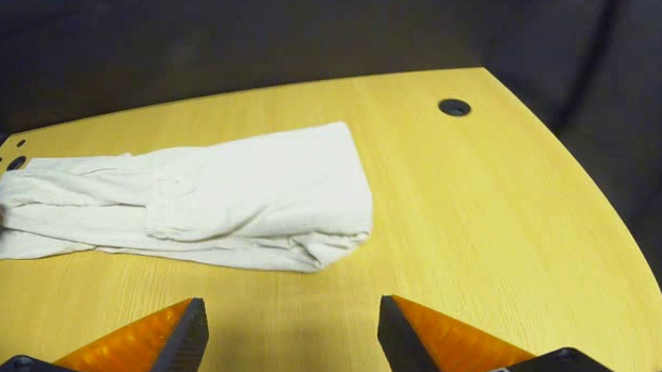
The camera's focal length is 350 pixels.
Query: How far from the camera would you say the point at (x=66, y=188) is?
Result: about 419 mm
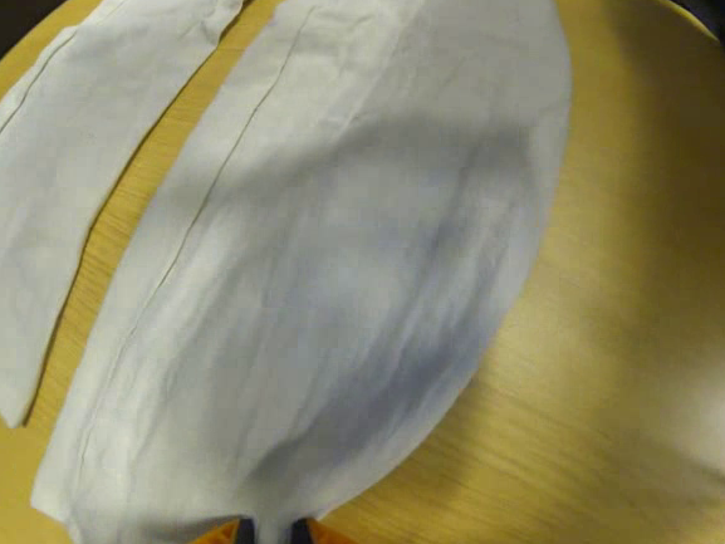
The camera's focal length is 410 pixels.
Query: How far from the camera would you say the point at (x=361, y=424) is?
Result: about 120 mm
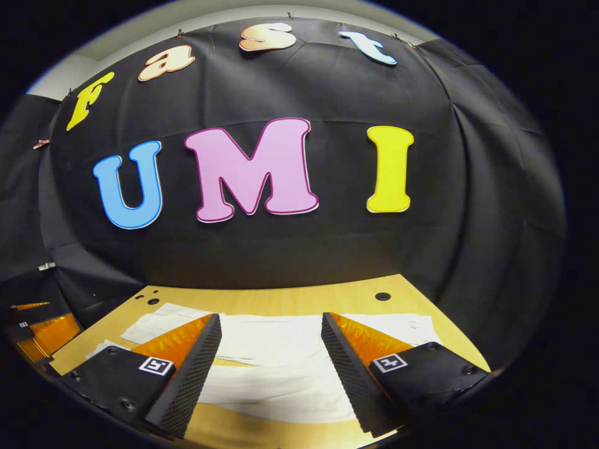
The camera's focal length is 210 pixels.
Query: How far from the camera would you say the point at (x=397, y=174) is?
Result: about 557 mm
